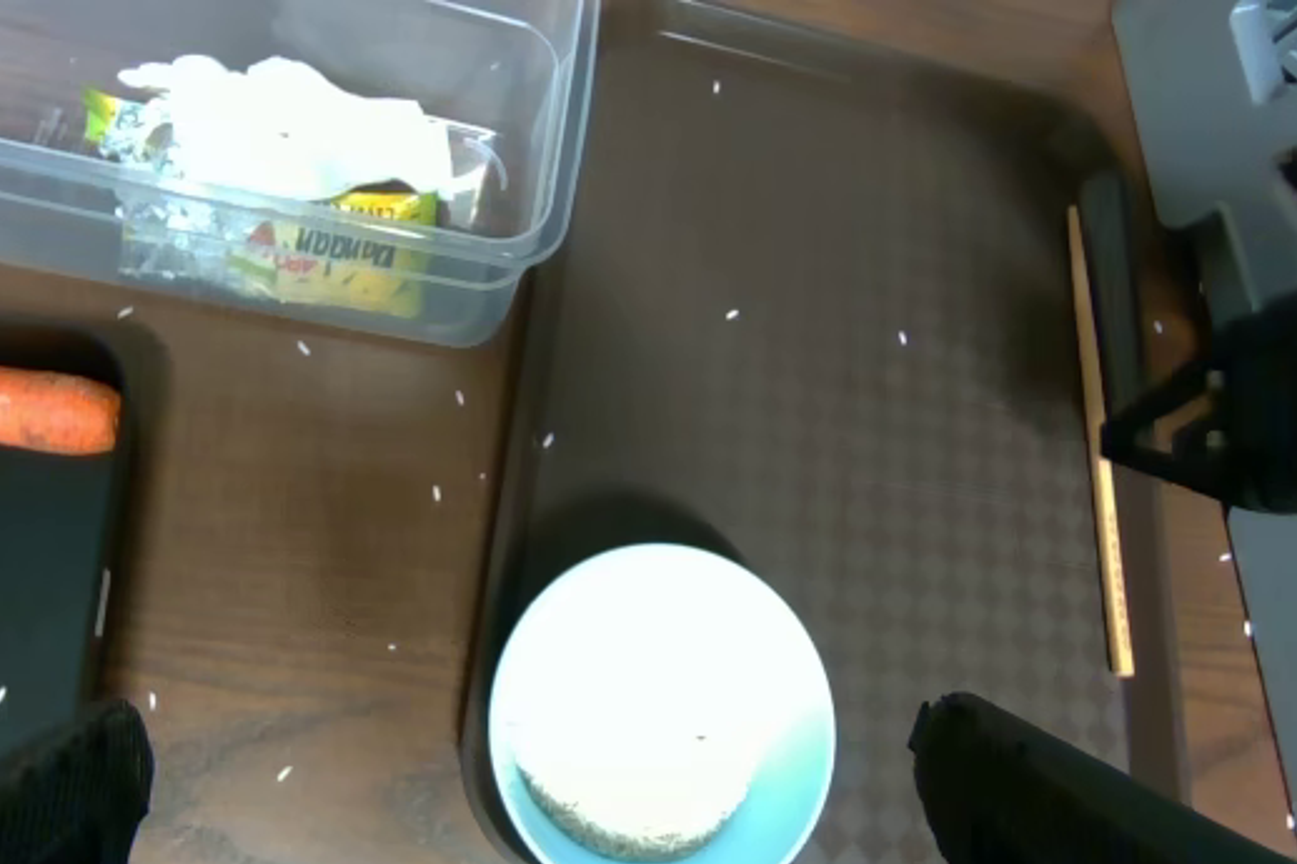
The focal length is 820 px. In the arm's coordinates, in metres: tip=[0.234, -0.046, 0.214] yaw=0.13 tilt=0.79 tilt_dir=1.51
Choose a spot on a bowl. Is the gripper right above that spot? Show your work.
Bowl: at (657, 614)
Going straight down, the gripper lands at: (420, 720)
Error right in the image ≈ 0.084 m
Error up in the image ≈ 0.037 m
Image right, in the arm's axes = (cos(yaw), sin(yaw)) = (cos(0.13), sin(0.13)) = (0.992, 0.130)
Image up, in the arm's axes = (-sin(yaw), cos(yaw)) = (-0.130, 0.992)
Move = error right · image right + error up · image up = 0.084 · (0.992, 0.130) + 0.037 · (-0.130, 0.992) = (0.079, 0.048) m
New position = tip + move = (0.234, -0.046) + (0.079, 0.048) = (0.313, 0.002) m
Length of the move = √(0.079² + 0.048²) = 0.092 m
Lined up (within 0.02 m)? 0.092 ≥ 0.02, so no
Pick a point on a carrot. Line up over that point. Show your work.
Carrot: at (43, 411)
Going straight down, the gripper lands at: (420, 720)
Error right in the image ≈ -0.137 m
Error up in the image ≈ 0.101 m
Image right, in the arm's axes = (cos(yaw), sin(yaw)) = (cos(0.13), sin(0.13)) = (0.992, 0.130)
Image up, in the arm's axes = (-sin(yaw), cos(yaw)) = (-0.130, 0.992)
Move = error right · image right + error up · image up = -0.137 · (0.992, 0.130) + 0.101 · (-0.130, 0.992) = (-0.149, 0.082) m
New position = tip + move = (0.234, -0.046) + (-0.149, 0.082) = (0.085, 0.036) m
Length of the move = √((-0.149)² + 0.082²) = 0.170 m
Lined up already (within 0.02 m)? 0.170 ≥ 0.02, so no
